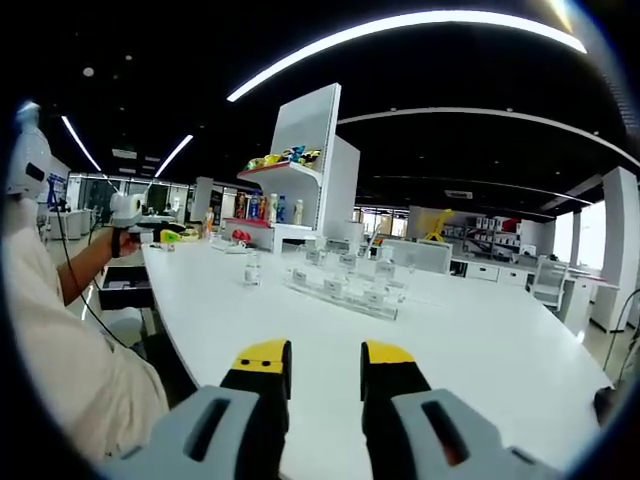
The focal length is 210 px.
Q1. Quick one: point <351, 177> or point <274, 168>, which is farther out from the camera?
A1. point <351, 177>

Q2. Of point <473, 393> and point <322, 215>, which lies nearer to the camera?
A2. point <473, 393>

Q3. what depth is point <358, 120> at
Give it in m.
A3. 3.01 m

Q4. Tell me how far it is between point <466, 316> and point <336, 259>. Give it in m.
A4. 0.40 m

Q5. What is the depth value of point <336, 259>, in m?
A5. 0.58 m

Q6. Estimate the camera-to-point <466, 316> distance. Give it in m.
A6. 0.44 m

